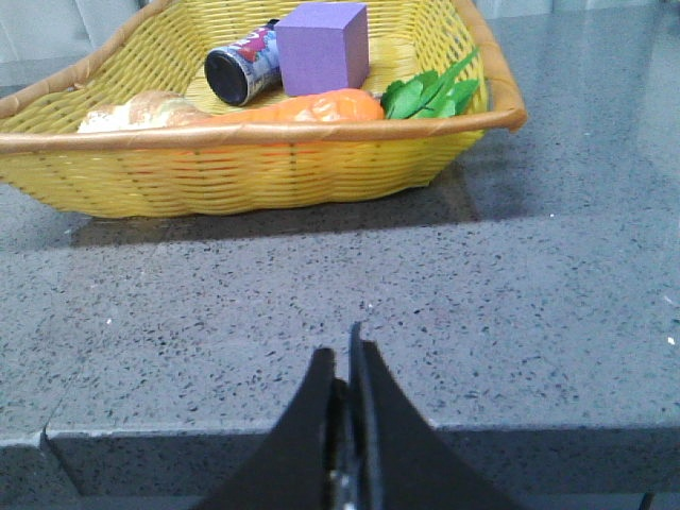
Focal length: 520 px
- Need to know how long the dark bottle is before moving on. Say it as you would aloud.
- sixty-five millimetres
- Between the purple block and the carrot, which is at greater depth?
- the purple block
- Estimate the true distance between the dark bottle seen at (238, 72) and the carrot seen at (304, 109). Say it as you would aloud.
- one hundred eighty-nine millimetres
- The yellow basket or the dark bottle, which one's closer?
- the yellow basket
